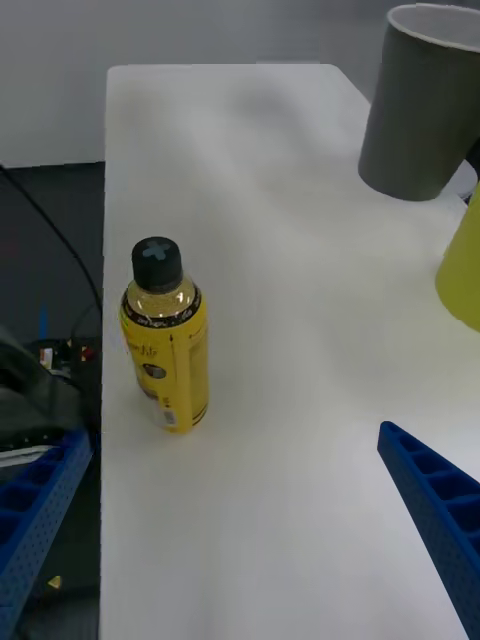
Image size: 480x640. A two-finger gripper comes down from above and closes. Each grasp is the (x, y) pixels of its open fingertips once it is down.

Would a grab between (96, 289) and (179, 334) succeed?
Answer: No

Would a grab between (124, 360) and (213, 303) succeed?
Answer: No

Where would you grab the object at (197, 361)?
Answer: [[114, 310], [199, 265]]

